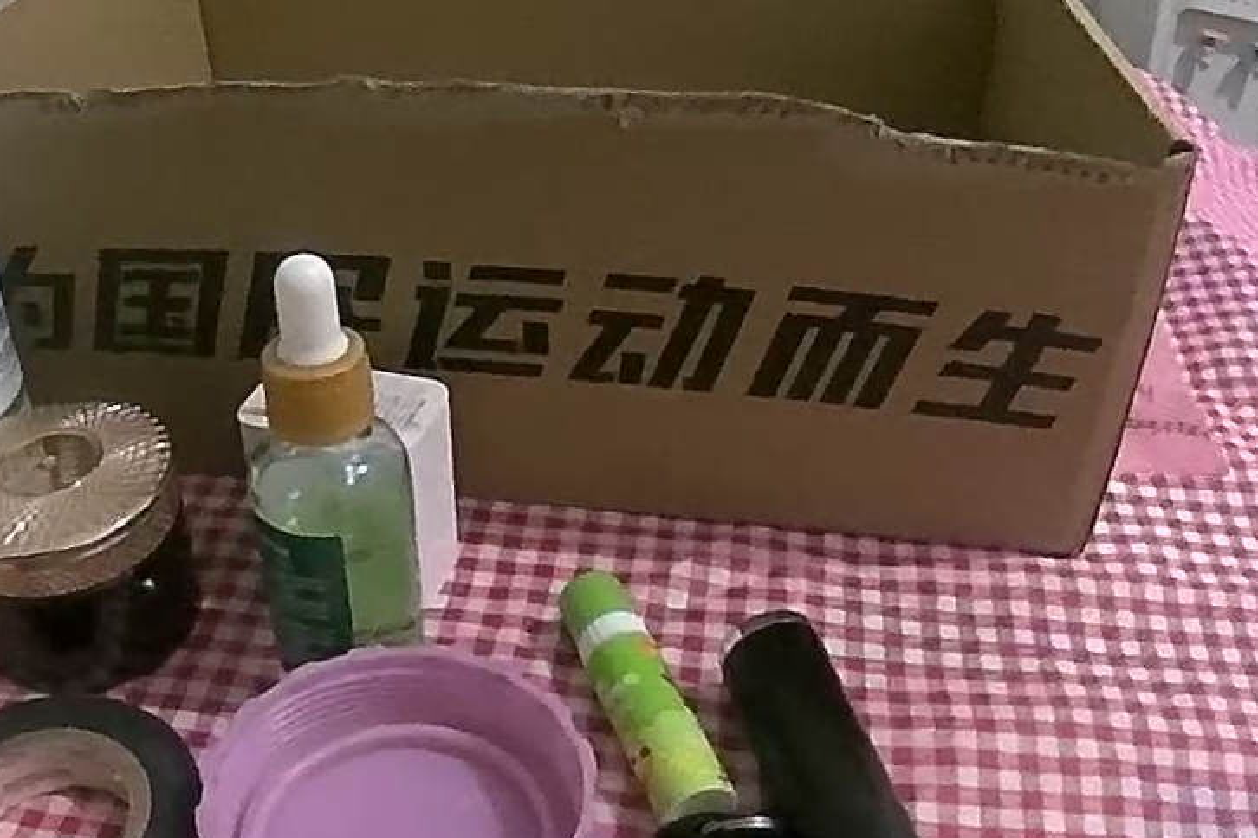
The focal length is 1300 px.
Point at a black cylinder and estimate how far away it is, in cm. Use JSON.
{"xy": [817, 781], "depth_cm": 23.9}
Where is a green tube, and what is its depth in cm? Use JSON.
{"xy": [640, 703], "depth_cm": 26.1}
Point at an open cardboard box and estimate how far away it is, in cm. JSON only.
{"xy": [570, 348], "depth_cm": 29.7}
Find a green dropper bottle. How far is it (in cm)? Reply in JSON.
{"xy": [331, 504], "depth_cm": 24.9}
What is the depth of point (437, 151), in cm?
26.8
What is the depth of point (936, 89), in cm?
43.8
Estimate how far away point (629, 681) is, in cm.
26.6
